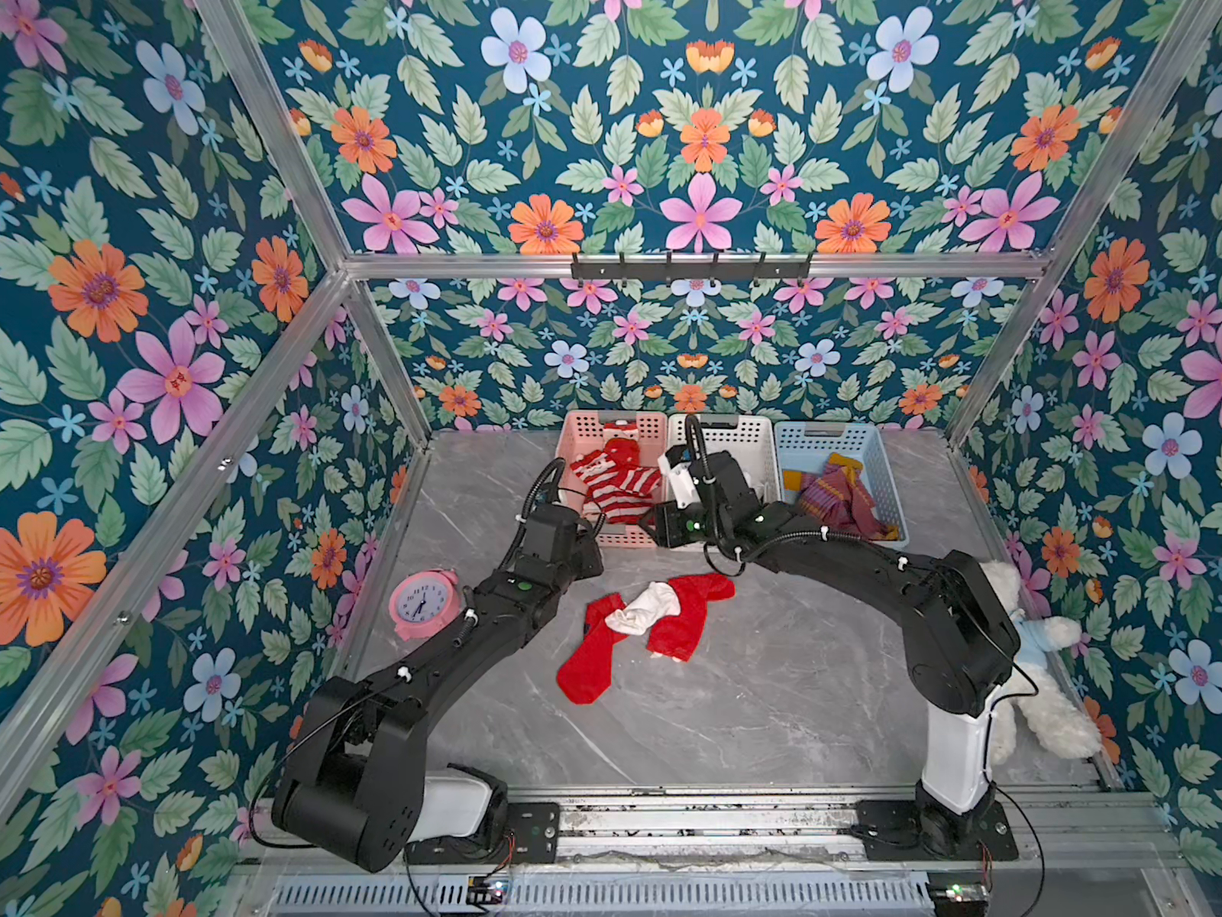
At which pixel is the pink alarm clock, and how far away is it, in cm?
(418, 600), 94.3 cm
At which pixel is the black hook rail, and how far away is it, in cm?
(800, 272), 93.7 cm
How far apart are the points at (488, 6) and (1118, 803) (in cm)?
134.9
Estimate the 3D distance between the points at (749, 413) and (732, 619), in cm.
47.4
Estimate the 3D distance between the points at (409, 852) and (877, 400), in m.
1.140
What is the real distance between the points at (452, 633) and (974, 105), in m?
0.956
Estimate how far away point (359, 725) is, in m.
0.467
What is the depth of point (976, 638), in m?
0.528
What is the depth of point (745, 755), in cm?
82.3
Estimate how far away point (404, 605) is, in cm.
94.1
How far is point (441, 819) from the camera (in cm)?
56.5
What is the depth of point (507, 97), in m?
0.765
